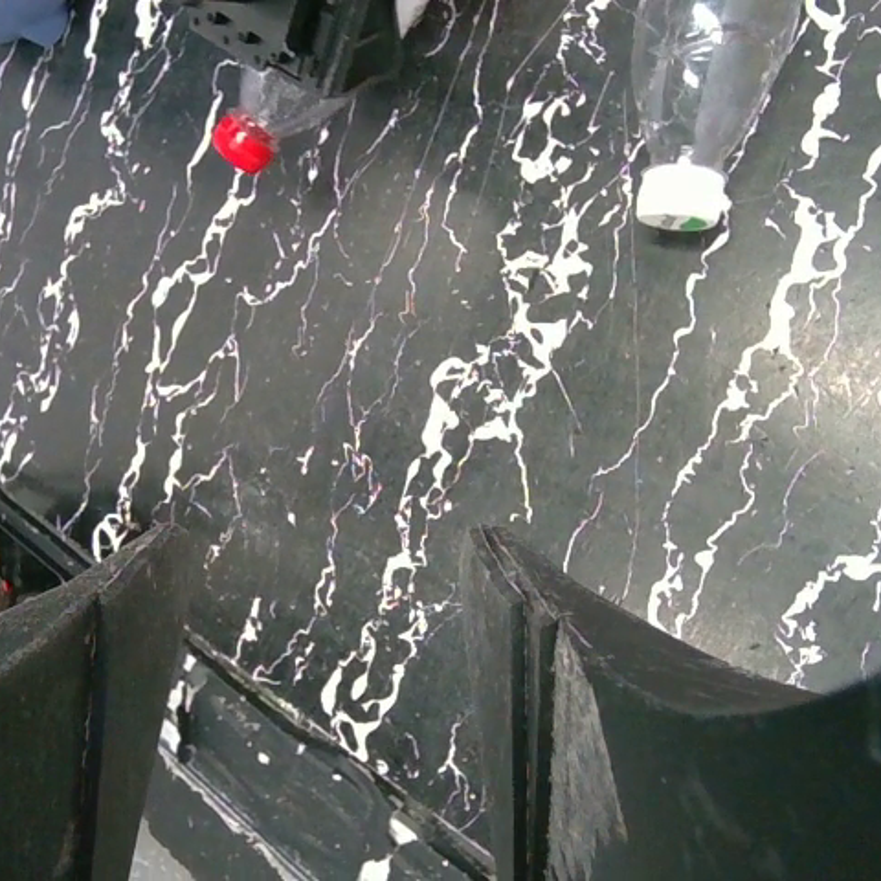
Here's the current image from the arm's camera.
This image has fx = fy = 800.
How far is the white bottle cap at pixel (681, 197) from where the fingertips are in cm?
23.5 cm in a straight line.
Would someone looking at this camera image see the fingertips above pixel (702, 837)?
Yes.
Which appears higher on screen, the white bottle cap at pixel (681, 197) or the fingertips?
In the picture, the white bottle cap at pixel (681, 197) appears higher than the fingertips.
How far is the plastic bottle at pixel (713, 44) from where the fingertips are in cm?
26.6 cm in a straight line.
